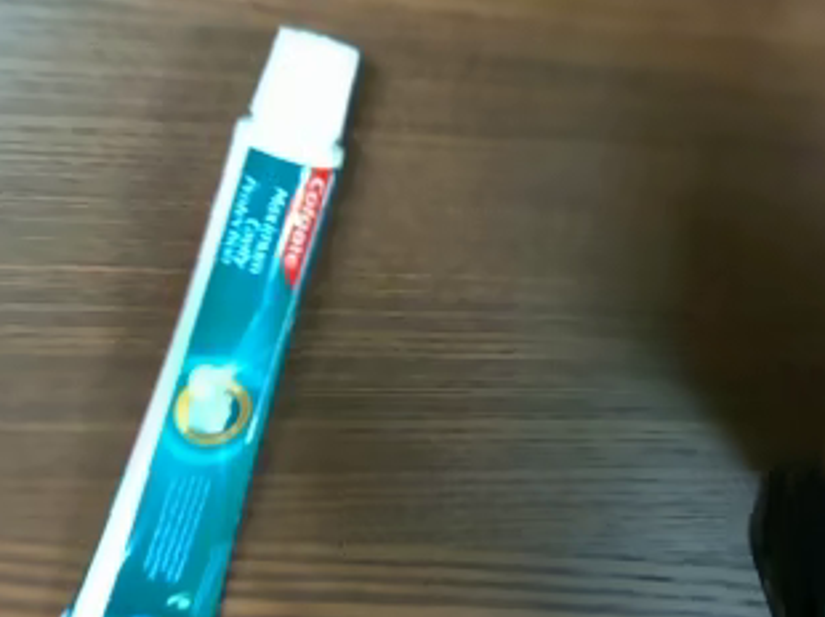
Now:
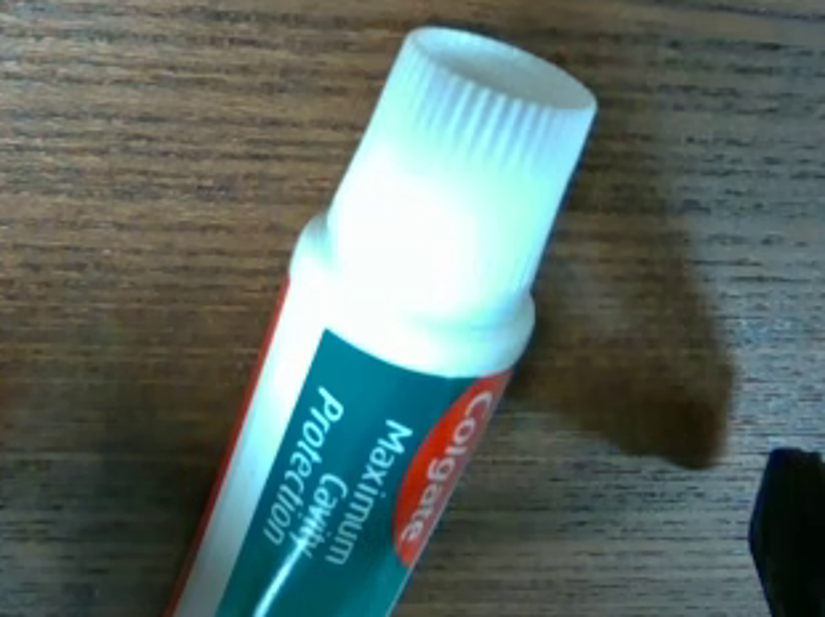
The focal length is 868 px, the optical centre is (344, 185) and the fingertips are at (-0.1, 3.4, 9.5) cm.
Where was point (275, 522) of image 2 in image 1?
[226, 251]
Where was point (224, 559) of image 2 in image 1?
[201, 283]
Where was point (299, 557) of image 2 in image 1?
[237, 270]
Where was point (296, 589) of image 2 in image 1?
[235, 291]
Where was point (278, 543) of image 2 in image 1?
[227, 264]
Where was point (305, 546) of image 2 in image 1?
[240, 262]
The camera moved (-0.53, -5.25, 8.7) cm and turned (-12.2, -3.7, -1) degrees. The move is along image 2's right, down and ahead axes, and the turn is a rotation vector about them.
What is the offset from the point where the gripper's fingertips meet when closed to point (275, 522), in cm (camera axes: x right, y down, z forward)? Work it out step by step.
Same point in image 1: (226, 251)
Lens distortion: small
Corrected for the turn = (226, 251) rotated by (12.2, 3.7, 1) degrees = (283, 64)
Shift in y = 64 − 522 = -458 px
Pixels from centre = 64 − 185 = -121 px
Depth = (focal length × move down − pixels from centre × move ahead) ÷ shift = (868 × (-5.25) − (-121) × 8.7) ÷ (-458) = (-4557 − (-1052.7)) ÷ (-458) = -3504.3 ÷ (-458) = 7.7 cm
Right of the camera = (x − centre x) × depth ÷ focal length = (275 − 344) × 7.7 ÷ 868 = -0.6 cm
Down from the camera = (y − centre y) × depth ÷ focal length = (522 − 185) × 7.7 ÷ 868 = 3.0 cm
Offset = (right, down, depth) − fingertips = (-0.6, 3.0, 7.7) − (-0.1, 3.4, 9.5) = (-0.5, -0.4, -1.8) cm
Between the fingers? maybe
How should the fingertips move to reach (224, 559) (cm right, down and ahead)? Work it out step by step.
Same point in image 1: (201, 283)
Lens distortion: small
Corrected for the turn = (201, 283) rotated by (12.2, 3.7, 1) degrees = (258, 95)
Shift in y = 95 − 559 = -464 px
Pixels from centre = 95 − 185 = -90 px
Depth = (focal length × move down − pixels from centre × move ahead) ÷ shift = (868 × (-5.25) − (-90) × 8.7) ÷ (-464) = (-4557 − (-783)) ÷ (-464) = -3774 ÷ (-464) = 8.1 cm
Right of the camera = (x − centre x) × depth ÷ focal length = (224 − 344) × 8.1 ÷ 868 = -1.1 cm
Down from the camera = (y − centre y) × depth ÷ focal length = (559 − 185) × 8.1 ÷ 868 = 3.5 cm
Offset = (right, down, depth) − fingertips = (-1.1, 3.5, 8.1) − (-0.1, 3.4, 9.5) = (-1.0, 0.1, -1.4) cm
Between the fingers? yes
